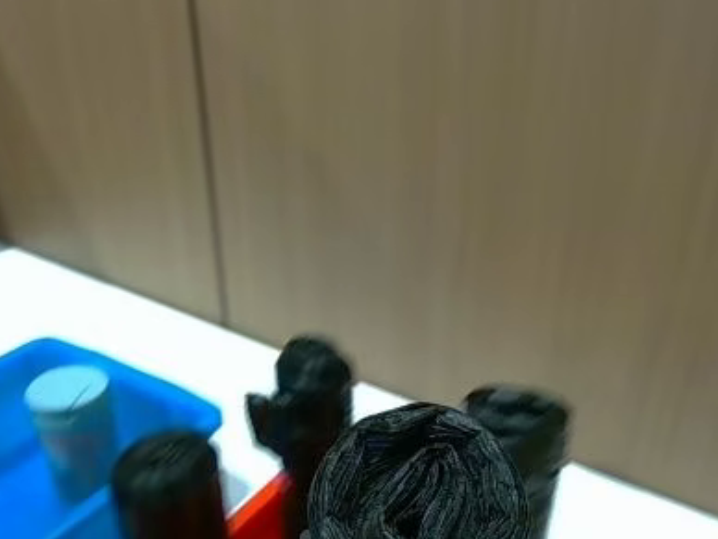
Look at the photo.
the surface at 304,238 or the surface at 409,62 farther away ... surface at 304,238
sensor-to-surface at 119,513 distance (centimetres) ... 26.6
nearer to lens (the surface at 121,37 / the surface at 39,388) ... surface at 39,388
